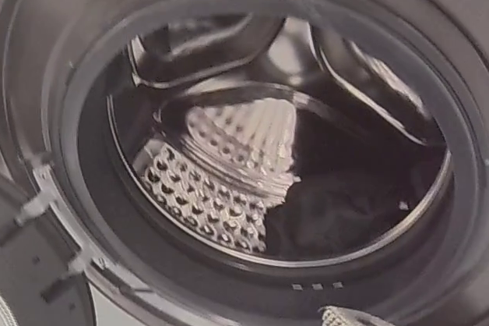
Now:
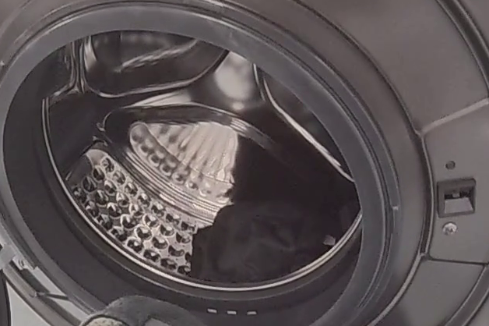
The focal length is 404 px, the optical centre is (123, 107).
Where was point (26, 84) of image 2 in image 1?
[98, 81]
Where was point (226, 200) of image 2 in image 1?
[291, 176]
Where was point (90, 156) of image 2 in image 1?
[150, 148]
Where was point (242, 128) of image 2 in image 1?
[302, 101]
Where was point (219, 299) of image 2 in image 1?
[304, 274]
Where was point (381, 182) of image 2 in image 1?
[471, 136]
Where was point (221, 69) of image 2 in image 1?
[276, 45]
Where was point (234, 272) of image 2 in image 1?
[315, 246]
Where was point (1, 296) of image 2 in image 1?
[85, 297]
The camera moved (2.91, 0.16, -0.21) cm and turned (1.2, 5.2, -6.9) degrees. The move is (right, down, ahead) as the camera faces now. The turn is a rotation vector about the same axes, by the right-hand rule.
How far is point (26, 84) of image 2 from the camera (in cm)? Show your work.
Match in image 1: (98, 81)
Lens distortion: small
Corrected for the turn = (98, 81) rotated by (-1.2, -5.2, 6.9) degrees = (64, 84)
Parallax in x = 64 - 26 = 38 px
Pixels from centre = 64 - 123 = -59 px
Depth = (focal length · move right - pixels from centre · move ahead) / parallax = (404 · 2.91 - (-59) · (-0.21)) / 38 = (1175.64 - 12.39) / 38 = 1163.25 / 38 = 30.6 cm
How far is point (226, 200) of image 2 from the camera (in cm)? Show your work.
Match in image 1: (291, 176)
Lens distortion: too large to triangulate
Depth ≈ 58.7 cm
